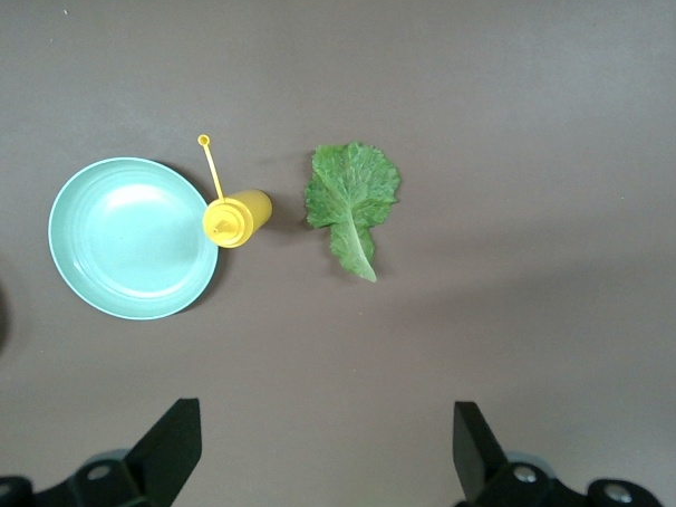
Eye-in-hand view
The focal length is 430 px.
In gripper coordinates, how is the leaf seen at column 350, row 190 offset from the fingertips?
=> right 0.004 m, up 0.095 m and forward 0.378 m
